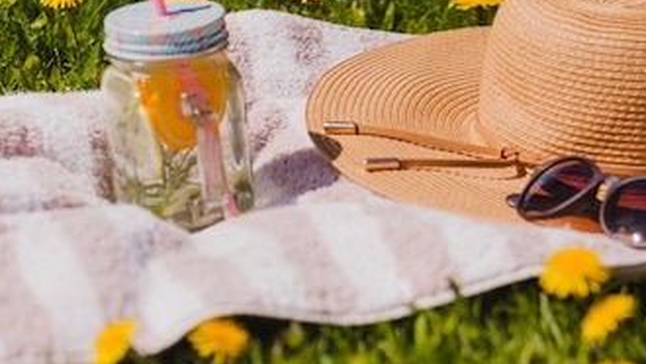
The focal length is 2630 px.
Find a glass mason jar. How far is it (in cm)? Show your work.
Location: (175, 112)
Edge pixels: (149, 2), (198, 227)
Size in pixels = √((198 − 149)² + (227 − 2)²) = 230 px
Actual size ≈ 14.4 cm
Depth = focal length × actual size ÷ size in pixels = 2630 × 14.4 ÷ 230 = 164.7 cm
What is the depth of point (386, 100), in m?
1.749
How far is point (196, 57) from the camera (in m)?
1.607
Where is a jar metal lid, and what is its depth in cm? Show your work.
Location: (165, 30)
Edge pixels: (104, 36), (224, 24)
Size in pixels = √((224 − 104)² + (36 − 24)²) = 121 px
Actual size ≈ 7.3 cm
Depth = focal length × actual size ÷ size in pixels = 2630 × 7.3 ÷ 121 = 158.7 cm
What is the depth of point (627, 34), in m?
1.596
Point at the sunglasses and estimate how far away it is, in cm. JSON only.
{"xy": [615, 204], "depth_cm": 158.2}
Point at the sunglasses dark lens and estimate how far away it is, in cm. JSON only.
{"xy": [645, 210], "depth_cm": 157.6}
